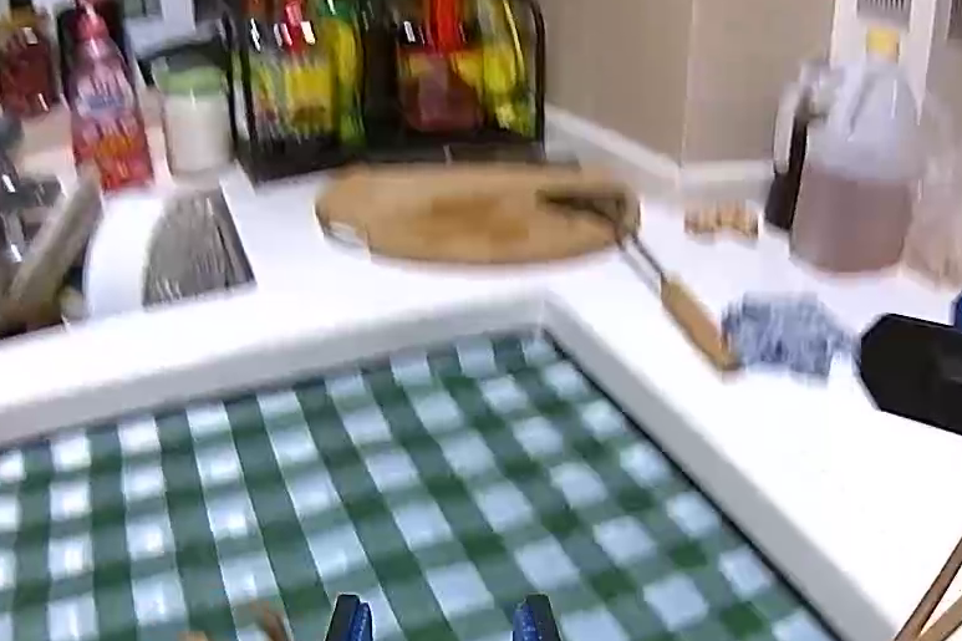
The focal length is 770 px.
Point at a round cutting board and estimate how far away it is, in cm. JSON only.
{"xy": [467, 213], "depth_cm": 76.8}
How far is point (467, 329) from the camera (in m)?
0.66
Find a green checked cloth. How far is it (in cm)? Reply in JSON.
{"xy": [453, 483], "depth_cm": 52.6}
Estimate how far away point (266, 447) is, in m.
0.56
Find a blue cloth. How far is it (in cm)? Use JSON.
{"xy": [770, 331], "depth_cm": 54.1}
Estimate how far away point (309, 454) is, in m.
0.55
